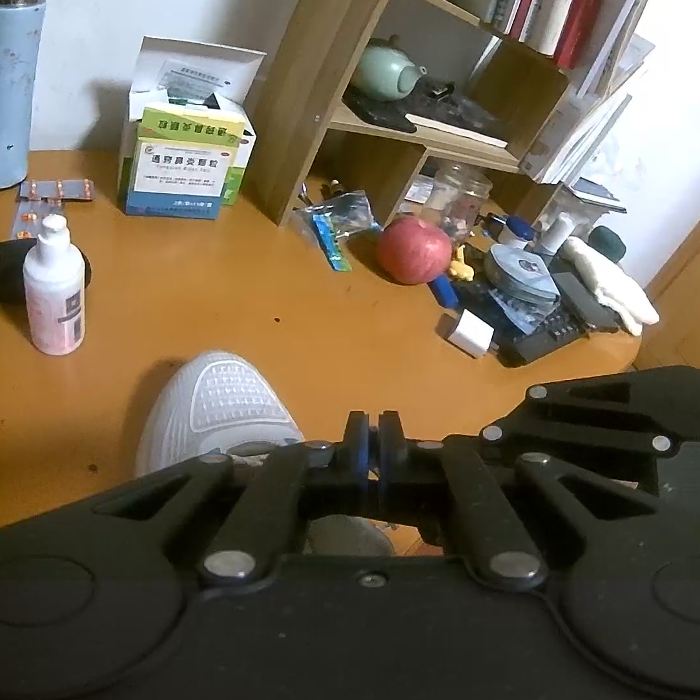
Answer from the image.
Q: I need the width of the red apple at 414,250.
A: 8.0 cm
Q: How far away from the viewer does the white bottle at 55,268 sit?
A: 26.1 cm
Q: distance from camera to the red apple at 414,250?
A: 52.1 cm
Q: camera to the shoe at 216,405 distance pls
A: 27.8 cm
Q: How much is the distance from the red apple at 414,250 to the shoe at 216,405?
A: 30.6 cm
